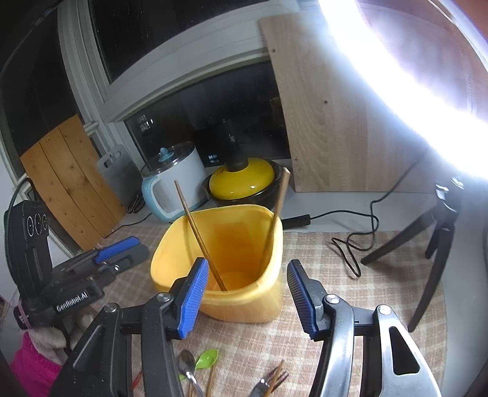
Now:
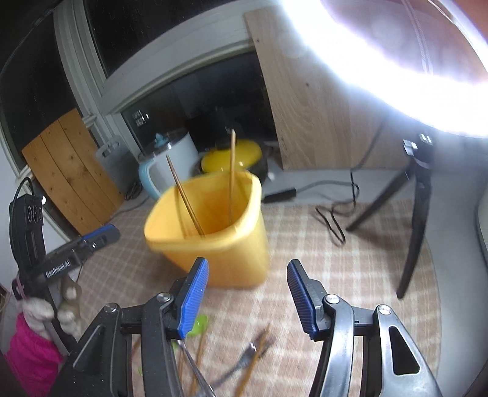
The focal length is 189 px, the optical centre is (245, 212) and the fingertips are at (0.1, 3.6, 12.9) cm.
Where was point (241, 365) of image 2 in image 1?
out of view
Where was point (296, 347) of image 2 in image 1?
[308, 382]
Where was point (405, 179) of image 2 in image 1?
[430, 221]
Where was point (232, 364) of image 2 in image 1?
out of view
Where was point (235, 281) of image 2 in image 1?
[246, 315]
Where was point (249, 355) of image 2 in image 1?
[260, 389]
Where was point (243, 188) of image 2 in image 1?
[259, 224]
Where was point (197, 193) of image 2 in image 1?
[208, 225]
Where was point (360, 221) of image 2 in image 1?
[376, 255]
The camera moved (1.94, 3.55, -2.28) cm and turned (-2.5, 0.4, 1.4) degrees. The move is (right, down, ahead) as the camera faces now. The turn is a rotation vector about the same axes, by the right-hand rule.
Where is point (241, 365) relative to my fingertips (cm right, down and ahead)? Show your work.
In image 1: out of view, so can't triangulate
Depth ≈ 18.8 cm
Right of the camera ≈ -0.5 cm
Down from the camera ≈ 20.1 cm
From the fingertips = (right, down, depth) - fingertips = (-0.5, 20.1, 18.8) - (0.1, 3.6, 12.9) = (-0.6, 16.5, 5.9) cm
Between the fingers? no
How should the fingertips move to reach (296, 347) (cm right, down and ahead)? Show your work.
In image 1: (308, 382)
Lens distortion: too large to triangulate
Depth ≈ 18.8 cm
Right of the camera ≈ 6.5 cm
Down from the camera ≈ 17.2 cm
From the fingertips = (right, down, depth) - fingertips = (6.5, 17.2, 18.8) - (0.1, 3.6, 12.9) = (6.4, 13.6, 5.9) cm
Between the fingers? no
